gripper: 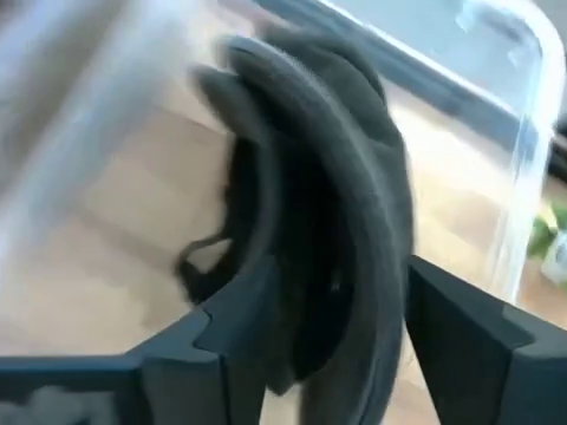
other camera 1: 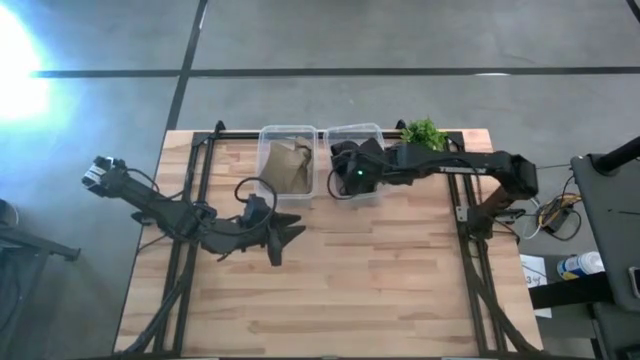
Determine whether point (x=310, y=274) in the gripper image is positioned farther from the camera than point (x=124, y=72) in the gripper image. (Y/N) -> N
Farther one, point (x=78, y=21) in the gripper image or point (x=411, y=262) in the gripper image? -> point (x=78, y=21) in the gripper image
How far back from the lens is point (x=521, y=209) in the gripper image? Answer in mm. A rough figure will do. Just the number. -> 315
